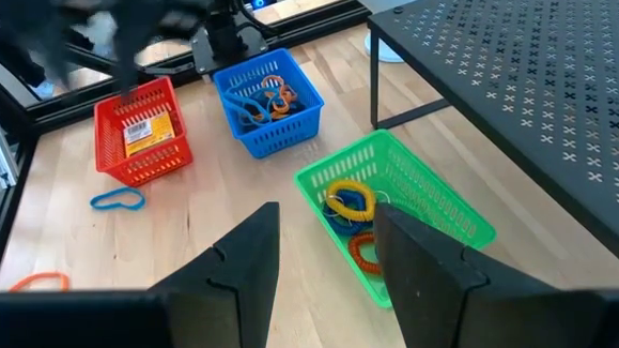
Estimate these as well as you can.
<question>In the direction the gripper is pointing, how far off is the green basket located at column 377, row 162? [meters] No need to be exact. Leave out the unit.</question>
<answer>0.26</answer>
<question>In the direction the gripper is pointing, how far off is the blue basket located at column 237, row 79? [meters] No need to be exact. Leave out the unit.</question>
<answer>0.42</answer>
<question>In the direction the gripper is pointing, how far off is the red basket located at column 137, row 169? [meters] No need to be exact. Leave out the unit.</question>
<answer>0.31</answer>
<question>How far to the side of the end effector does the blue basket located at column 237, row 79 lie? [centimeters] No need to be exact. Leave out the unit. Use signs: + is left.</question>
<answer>10</answer>
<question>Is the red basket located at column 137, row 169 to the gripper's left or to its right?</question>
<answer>left</answer>
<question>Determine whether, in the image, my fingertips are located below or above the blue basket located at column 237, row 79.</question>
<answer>below</answer>
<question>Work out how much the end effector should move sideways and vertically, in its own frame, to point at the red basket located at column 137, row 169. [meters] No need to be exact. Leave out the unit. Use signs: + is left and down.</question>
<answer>[0.22, 0.11]</answer>
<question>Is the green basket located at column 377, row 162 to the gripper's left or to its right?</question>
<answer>right</answer>
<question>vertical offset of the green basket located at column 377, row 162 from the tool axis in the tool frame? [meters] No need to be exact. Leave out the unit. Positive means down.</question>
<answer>0.08</answer>
